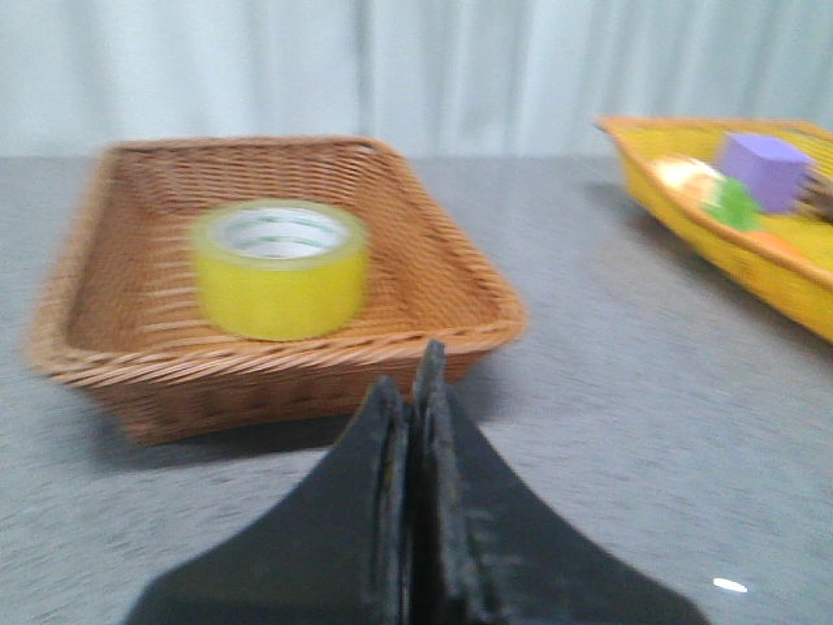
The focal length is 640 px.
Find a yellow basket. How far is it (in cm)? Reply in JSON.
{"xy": [794, 285], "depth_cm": 43.7}
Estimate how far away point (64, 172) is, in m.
0.67
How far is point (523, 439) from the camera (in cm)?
34.9
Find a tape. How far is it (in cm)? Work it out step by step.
Location: (279, 263)
Edges: (195, 270), (366, 270)
Size in pixels = 366 - 195 = 171 px
Actual size ~ 10.4 cm
Depth = focal length * actual size / size in pixels = 640 * 10.4 / 171 = 38.9 cm
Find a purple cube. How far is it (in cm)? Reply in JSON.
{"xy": [762, 162], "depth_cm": 62.1}
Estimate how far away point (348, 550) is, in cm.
6.5
